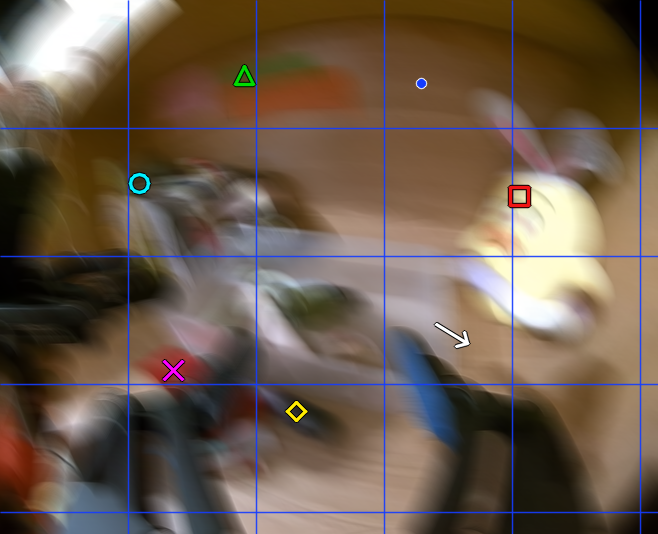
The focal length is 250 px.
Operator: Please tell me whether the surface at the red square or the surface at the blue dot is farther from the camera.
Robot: the surface at the blue dot
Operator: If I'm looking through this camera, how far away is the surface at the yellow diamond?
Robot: about 17.9 cm
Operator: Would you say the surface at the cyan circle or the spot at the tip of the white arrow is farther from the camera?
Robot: the surface at the cyan circle
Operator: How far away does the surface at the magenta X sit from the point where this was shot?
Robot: about 21.3 cm
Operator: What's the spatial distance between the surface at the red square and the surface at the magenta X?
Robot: about 39.7 cm
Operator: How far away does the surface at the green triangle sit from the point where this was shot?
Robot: about 29.4 cm
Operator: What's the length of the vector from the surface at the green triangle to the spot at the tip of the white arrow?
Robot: about 48.2 cm
